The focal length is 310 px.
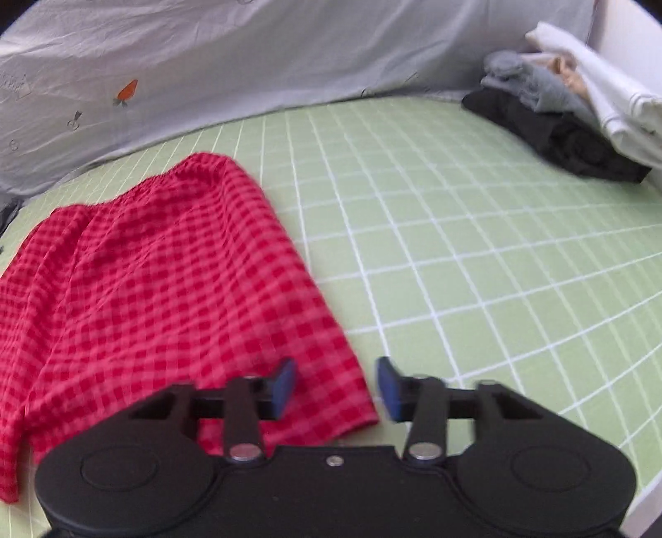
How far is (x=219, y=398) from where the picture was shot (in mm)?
84

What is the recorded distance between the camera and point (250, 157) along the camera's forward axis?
14.30 inches

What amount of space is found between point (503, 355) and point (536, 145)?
320mm

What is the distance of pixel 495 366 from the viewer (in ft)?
0.568

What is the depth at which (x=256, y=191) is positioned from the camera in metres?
0.261

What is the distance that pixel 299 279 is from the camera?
191mm

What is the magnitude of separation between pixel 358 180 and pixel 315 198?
5.3 cm

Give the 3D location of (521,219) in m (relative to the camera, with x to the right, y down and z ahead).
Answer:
(0.180, -0.067, 0.260)

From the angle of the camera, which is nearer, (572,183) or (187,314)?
(187,314)

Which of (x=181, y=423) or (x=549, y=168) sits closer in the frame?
(x=181, y=423)

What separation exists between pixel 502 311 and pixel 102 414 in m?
0.290

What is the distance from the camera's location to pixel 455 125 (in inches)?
15.86

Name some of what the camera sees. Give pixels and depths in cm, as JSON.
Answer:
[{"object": "orange carrot", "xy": [128, 91], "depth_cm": 37.6}]

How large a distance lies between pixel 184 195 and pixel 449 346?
0.290 metres

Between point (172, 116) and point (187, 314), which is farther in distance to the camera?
point (172, 116)

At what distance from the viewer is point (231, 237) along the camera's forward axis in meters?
0.237

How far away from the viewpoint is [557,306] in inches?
7.70

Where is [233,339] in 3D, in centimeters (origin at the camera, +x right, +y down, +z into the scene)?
(-6.4, 3.1, 17.8)
